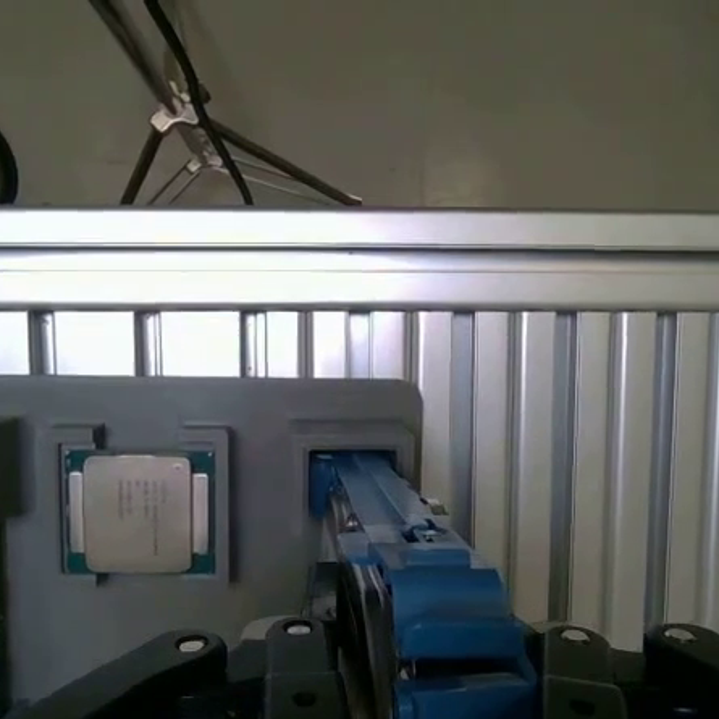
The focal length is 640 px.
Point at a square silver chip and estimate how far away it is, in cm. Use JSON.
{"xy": [136, 496], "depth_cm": 22.5}
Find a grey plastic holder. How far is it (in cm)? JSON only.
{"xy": [71, 622], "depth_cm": 24.0}
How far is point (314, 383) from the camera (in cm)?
23.8
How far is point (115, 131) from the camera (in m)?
1.03
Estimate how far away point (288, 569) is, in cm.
24.0
